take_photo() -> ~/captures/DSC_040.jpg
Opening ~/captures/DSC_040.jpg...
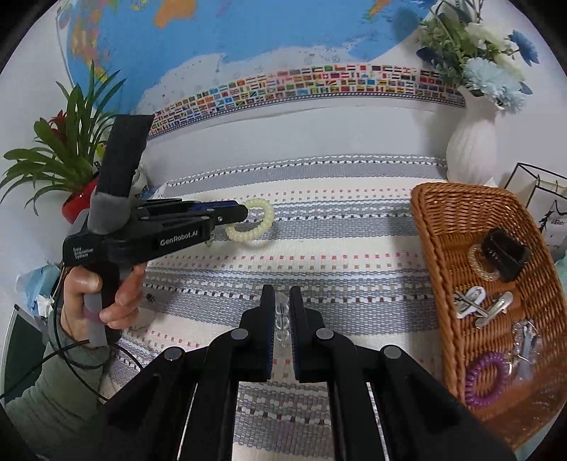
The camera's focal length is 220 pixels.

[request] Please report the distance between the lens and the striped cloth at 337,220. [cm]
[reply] 29
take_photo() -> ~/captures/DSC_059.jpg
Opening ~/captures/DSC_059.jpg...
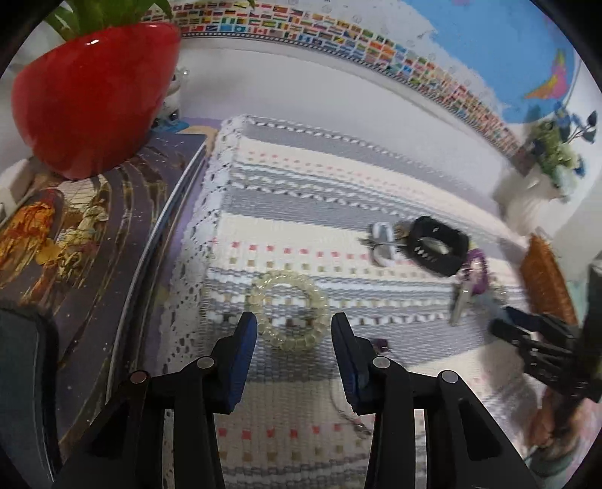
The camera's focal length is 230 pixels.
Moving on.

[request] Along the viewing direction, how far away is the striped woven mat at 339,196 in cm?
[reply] 23
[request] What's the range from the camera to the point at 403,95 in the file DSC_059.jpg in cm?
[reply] 26
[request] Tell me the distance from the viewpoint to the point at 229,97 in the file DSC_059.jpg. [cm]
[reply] 26
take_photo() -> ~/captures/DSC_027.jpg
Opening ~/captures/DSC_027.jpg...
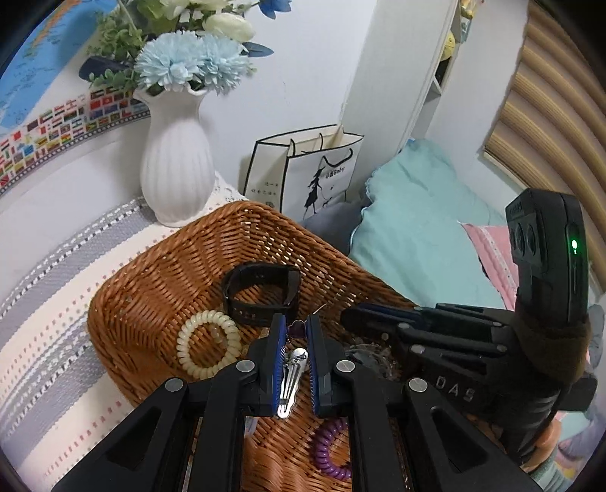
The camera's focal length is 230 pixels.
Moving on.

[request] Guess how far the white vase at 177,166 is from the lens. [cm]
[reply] 20
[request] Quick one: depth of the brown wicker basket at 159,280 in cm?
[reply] 17
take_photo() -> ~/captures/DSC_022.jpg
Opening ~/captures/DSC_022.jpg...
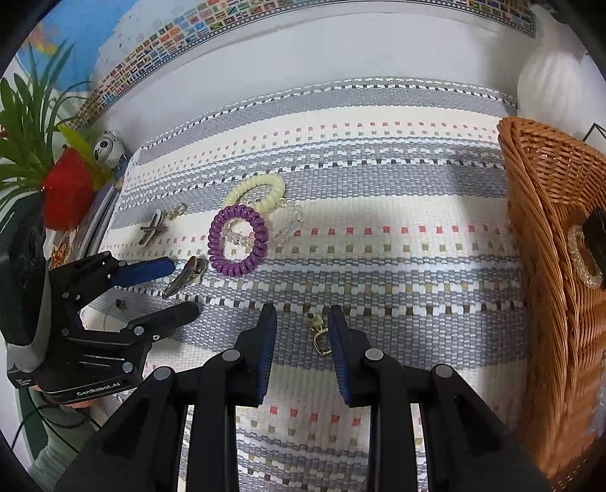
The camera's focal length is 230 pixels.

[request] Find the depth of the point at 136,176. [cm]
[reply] 30
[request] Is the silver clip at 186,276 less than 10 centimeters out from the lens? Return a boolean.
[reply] False
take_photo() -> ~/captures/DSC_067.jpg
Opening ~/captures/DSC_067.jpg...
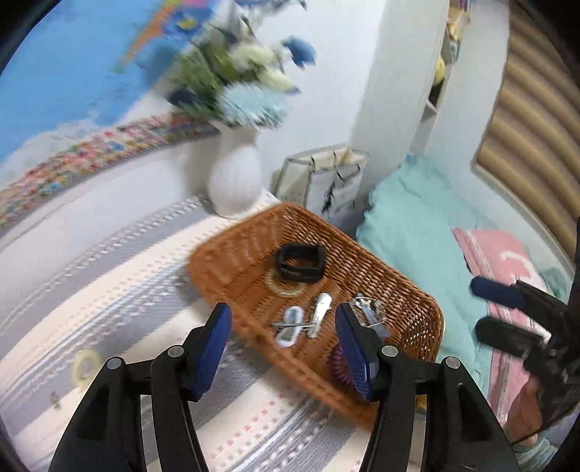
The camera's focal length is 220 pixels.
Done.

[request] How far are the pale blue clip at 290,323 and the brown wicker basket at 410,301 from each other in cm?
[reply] 16
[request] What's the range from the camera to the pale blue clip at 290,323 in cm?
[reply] 24
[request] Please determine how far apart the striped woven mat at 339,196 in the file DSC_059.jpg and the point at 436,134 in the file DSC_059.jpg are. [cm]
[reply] 26
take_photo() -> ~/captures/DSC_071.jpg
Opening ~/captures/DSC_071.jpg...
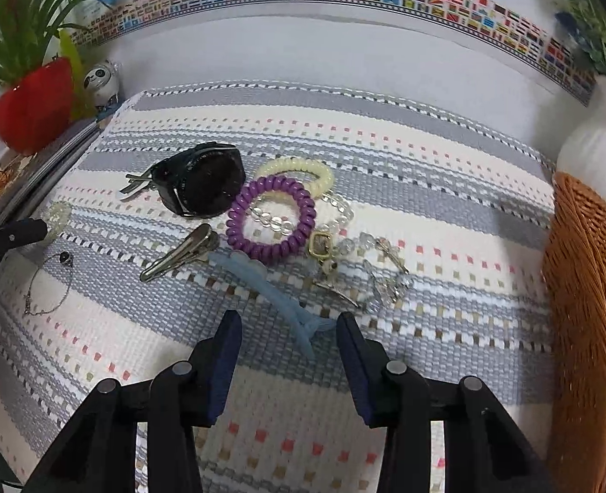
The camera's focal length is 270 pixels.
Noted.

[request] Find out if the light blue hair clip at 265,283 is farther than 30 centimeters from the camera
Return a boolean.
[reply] False
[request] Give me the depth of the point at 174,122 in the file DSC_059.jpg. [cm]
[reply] 25
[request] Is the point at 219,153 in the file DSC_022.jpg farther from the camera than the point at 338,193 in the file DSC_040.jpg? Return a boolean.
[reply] False
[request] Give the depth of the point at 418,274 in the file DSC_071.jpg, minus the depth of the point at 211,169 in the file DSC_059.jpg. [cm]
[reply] -6
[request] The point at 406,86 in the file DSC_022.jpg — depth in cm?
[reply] 20
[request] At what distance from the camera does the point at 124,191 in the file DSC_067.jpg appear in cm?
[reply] 28
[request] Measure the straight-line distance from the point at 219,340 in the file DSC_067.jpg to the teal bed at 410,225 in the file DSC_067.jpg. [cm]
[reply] 48
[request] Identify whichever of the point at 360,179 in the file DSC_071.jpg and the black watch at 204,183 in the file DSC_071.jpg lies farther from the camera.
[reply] point at 360,179 in the file DSC_071.jpg
